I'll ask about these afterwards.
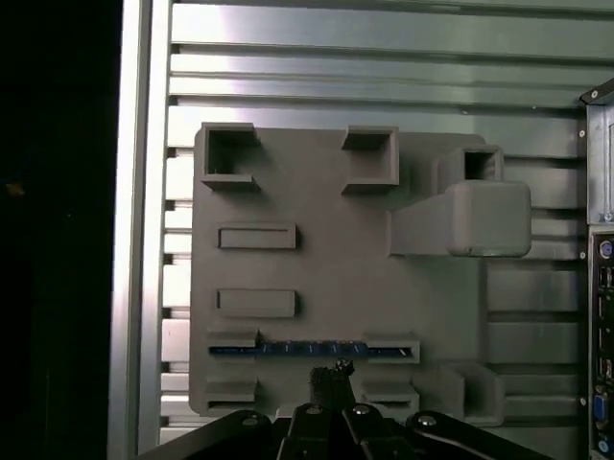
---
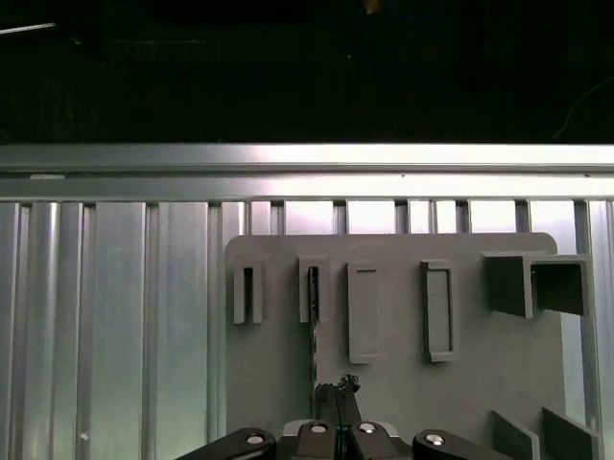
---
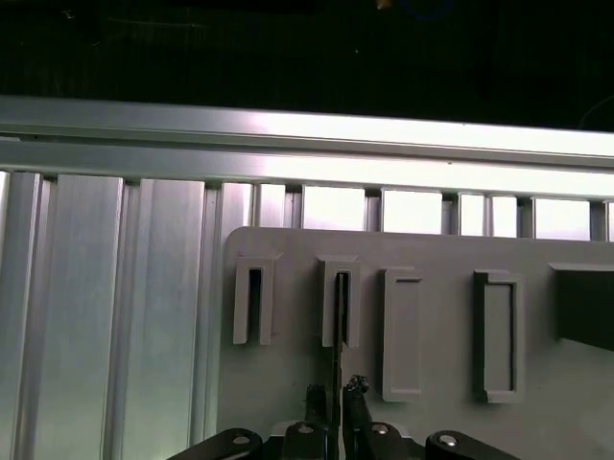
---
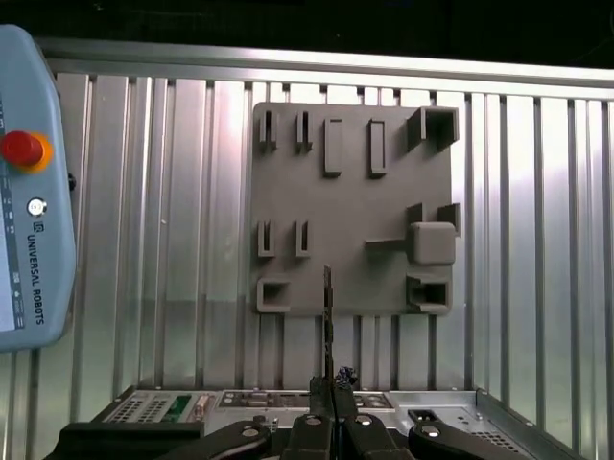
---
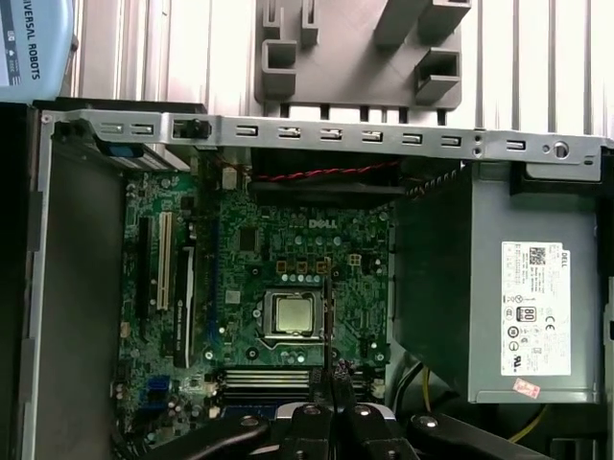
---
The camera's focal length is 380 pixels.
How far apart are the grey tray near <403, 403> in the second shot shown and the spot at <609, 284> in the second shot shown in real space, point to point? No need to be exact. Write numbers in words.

sixteen centimetres

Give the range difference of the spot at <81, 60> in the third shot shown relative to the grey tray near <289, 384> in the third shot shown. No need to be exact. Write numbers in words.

seventy-seven centimetres

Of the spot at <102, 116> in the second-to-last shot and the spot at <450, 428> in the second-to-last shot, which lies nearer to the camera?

the spot at <450, 428> in the second-to-last shot

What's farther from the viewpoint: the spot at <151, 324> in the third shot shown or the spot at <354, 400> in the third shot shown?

the spot at <151, 324> in the third shot shown

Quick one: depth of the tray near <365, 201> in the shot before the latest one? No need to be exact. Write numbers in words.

thirty-nine centimetres

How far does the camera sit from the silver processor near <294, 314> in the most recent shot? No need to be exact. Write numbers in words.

thirty-five centimetres

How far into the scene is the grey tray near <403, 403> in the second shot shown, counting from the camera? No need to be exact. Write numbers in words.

twenty-three centimetres

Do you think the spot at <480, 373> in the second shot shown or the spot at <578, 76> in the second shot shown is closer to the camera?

the spot at <480, 373> in the second shot shown

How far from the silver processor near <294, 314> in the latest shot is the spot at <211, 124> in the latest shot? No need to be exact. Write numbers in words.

twenty centimetres

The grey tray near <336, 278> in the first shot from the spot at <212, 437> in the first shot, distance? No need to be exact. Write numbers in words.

nineteen centimetres

